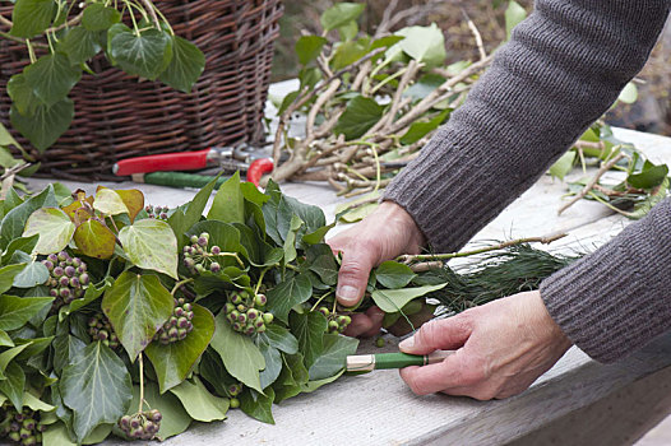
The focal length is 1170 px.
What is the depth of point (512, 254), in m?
1.159
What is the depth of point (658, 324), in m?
1.001
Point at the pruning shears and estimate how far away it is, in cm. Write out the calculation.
Position in the image: (197, 162)
Endpoints: (112, 171), (272, 161)
Size in the image = sqrt((272 - 112)^2 + (171 - 161)^2) = 160 px
True size: about 20.9 cm
Depth = focal length * true size / size in the image = 1170 * 20.9 / 160 = 152.8 cm
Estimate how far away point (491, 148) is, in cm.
118.6
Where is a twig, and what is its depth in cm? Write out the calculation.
Position in the image: (480, 250)
Endpoints: (397, 260), (567, 235)
Size in the image = sqrt((567 - 397)^2 + (260 - 235)^2) = 172 px
True size: about 16.8 cm
Depth = focal length * true size / size in the image = 1170 * 16.8 / 172 = 114.3 cm
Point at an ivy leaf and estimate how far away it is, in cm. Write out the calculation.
Position in the image: (96, 389)
Endpoints: (84, 437), (102, 344)
Size in the image = sqrt((102 - 84)^2 + (437 - 344)^2) = 95 px
True size: about 7.7 cm
Depth = focal length * true size / size in the image = 1170 * 7.7 / 95 = 94.8 cm
